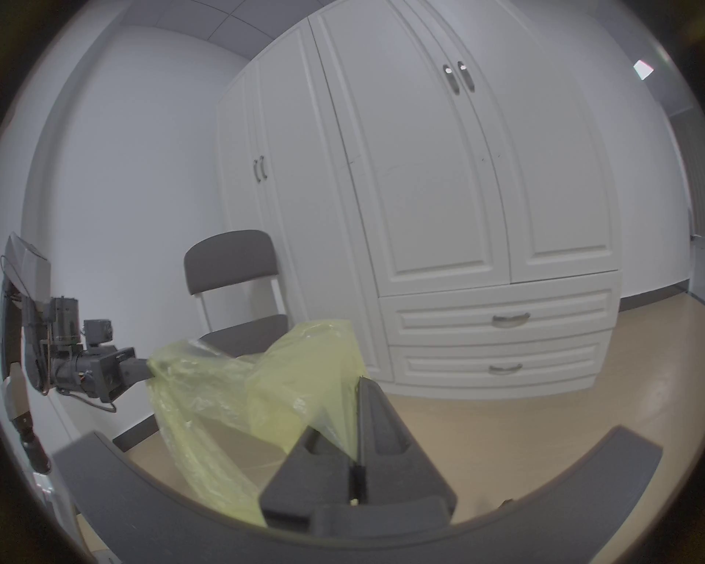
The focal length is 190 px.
[request] whats closer to the camera the surface at (463, 324) or the surface at (208, 288)
[reply] The surface at (463, 324)
[request] At what distance from the camera does the surface at (508, 371) appear in metres?
[reply] Approx. 0.479 m
[request] Give the depth of the surface at (477, 287) relative to the camera. (in metres)
[reply] Approx. 0.476 m
[request] Would you say the surface at (426, 290) sits under 1 m away from the camera? True or false?
[reply] True
